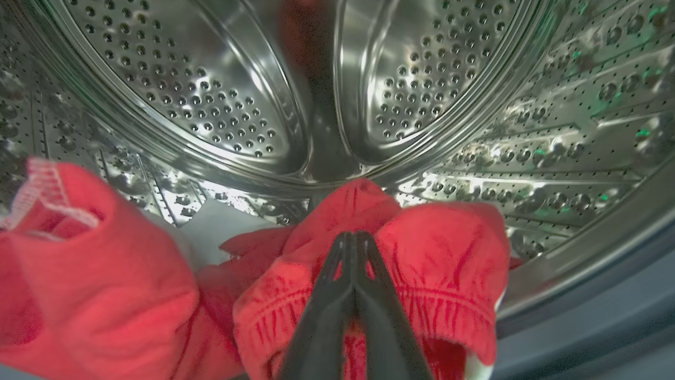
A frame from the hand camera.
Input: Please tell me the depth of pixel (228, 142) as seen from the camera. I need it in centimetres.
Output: The camera is 36.5 centimetres from pixel (228, 142).
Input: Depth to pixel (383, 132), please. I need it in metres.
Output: I'd say 0.364 metres.
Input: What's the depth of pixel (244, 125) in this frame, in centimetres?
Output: I'd say 35.9 centimetres.
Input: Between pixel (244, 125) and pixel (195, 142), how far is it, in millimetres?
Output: approx 60 millimetres
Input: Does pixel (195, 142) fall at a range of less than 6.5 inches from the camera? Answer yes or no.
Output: no
